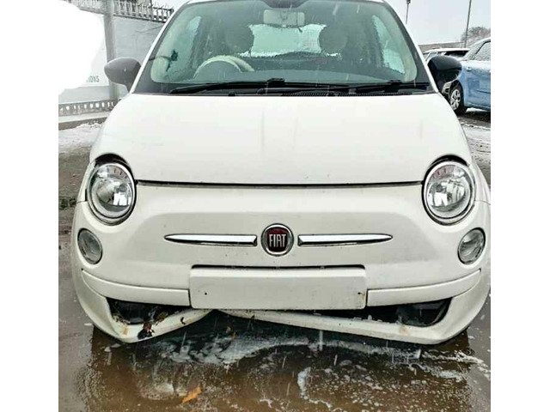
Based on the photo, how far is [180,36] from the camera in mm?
2686

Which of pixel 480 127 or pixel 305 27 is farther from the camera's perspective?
pixel 480 127

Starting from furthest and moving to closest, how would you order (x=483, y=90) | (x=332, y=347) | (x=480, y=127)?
(x=483, y=90)
(x=480, y=127)
(x=332, y=347)

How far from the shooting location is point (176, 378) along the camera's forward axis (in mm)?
1932

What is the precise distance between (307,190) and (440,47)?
1535 millimetres

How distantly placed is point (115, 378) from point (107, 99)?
1.44 meters

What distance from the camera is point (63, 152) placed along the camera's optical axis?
2.49 metres

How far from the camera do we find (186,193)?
1693 mm

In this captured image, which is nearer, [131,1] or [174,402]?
[174,402]

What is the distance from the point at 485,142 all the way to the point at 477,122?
720mm

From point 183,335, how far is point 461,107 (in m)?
4.12

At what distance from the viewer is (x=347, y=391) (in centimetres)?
185

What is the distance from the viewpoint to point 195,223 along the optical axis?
1.65 metres

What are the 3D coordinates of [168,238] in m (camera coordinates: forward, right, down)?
(1.67, -0.36, 0.11)

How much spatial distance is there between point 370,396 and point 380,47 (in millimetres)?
1678

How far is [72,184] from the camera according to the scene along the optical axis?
3.39 m

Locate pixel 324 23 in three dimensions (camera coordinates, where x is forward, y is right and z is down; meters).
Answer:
(2.59, 0.26, -0.95)

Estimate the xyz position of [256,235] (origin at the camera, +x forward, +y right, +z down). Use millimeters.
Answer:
(1631, -61, 97)

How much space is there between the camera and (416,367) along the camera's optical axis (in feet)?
6.55

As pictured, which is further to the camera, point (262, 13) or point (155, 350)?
point (262, 13)

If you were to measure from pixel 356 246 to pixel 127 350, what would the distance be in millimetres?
1121

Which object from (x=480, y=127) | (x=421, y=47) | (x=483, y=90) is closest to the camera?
(x=421, y=47)

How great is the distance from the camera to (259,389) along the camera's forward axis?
6.13ft
